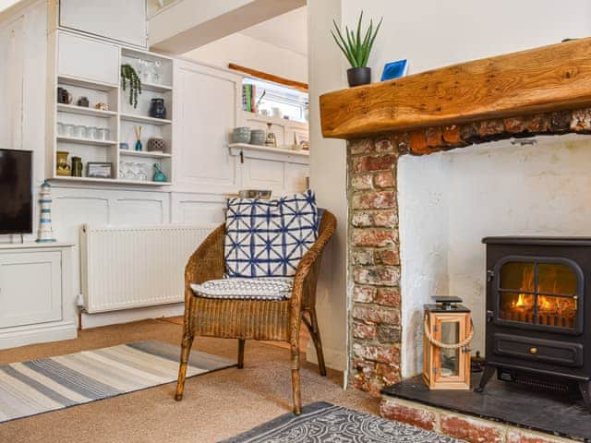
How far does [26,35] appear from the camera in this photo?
373 centimetres

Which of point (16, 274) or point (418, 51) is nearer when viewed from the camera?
point (418, 51)

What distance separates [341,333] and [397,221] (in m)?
0.85

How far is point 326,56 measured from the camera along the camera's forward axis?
290 cm

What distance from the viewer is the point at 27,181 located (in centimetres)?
354

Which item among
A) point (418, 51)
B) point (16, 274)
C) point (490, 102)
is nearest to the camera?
point (490, 102)

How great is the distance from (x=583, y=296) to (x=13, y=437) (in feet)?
6.76

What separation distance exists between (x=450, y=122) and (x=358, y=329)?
0.99m

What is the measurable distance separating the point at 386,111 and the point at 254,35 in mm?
3580

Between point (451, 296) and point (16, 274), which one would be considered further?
point (16, 274)

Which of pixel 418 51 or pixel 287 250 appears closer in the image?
pixel 418 51

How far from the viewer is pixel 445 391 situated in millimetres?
2000

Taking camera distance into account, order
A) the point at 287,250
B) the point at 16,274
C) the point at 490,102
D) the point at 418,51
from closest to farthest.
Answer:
the point at 490,102, the point at 418,51, the point at 287,250, the point at 16,274

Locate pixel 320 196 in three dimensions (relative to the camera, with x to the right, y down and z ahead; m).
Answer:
(0.14, -0.14, 2.92)

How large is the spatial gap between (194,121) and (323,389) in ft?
9.33

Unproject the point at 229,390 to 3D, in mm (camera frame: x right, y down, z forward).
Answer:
(-305, 783, 2432)

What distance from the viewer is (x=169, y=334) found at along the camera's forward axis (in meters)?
3.71

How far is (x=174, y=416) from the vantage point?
2105 mm

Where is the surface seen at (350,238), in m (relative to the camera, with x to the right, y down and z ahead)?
(0.25, 0.08, 2.40)

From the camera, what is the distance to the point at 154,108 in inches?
170

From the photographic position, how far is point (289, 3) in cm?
353

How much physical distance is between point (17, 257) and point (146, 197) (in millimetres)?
1176

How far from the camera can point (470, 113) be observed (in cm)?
185
